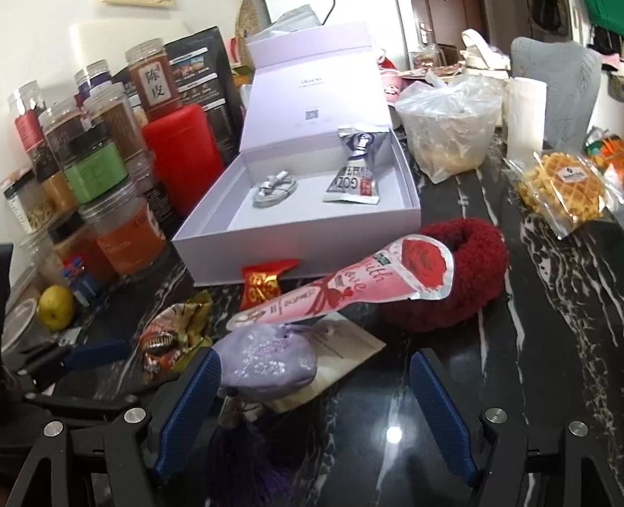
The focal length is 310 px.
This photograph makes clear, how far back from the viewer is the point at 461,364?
0.576 ft

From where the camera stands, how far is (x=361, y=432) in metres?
0.16

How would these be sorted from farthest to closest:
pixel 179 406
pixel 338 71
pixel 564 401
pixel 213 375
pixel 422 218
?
pixel 338 71
pixel 422 218
pixel 564 401
pixel 213 375
pixel 179 406

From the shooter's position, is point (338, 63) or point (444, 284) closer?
point (444, 284)

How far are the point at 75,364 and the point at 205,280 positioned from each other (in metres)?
0.15

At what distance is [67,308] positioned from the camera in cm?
29.3

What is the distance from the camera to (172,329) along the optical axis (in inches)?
7.92

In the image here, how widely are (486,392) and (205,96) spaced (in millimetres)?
537

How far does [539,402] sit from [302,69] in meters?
0.56

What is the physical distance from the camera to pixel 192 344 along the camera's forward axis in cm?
20.0

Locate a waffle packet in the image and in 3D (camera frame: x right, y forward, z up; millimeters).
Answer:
(565,190), at (241, 220, 64)

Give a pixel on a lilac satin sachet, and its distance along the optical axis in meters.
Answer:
[267,367], 0.129 meters

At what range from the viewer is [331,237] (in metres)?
0.25

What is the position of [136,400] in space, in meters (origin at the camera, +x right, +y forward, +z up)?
(-0.091, 0.129, -0.075)

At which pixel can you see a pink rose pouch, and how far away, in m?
(353,291), 0.185 m

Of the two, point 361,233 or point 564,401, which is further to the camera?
point 361,233

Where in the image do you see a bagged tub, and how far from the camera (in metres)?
(449,124), 0.317 metres

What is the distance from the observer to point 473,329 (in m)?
0.19

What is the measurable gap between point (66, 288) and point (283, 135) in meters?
0.37

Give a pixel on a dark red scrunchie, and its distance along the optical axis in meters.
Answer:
(480, 277), 0.177 meters

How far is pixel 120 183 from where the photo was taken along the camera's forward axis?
297 millimetres

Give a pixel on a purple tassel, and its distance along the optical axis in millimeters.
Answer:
(247, 467), 152 millimeters

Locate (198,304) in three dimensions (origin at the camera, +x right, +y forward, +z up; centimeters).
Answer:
(-8.6, 22.2, -3.8)
